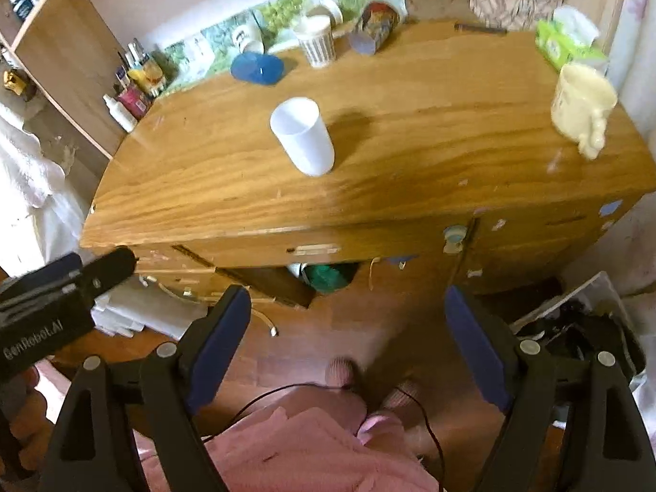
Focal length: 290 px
**For my lab report, what is the width of the white plastic cup?**
It's about 5.5 centimetres across.

**If you stretched a string from the white plastic cup @ (303, 142) straight to the wooden bench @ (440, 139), how long would it be?**
Estimated: 17.7 centimetres.

**Depth of the wooden bench from the viewer?**
Approximately 36.5 centimetres.

